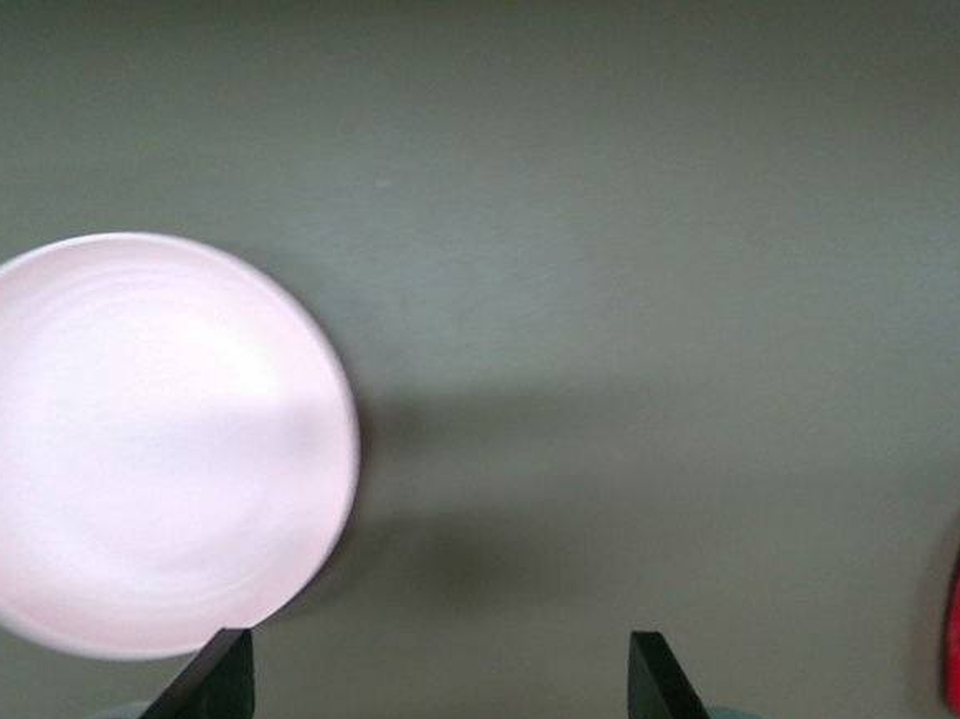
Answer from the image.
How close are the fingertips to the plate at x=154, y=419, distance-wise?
21.8 centimetres
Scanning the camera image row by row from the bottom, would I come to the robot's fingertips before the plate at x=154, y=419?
yes
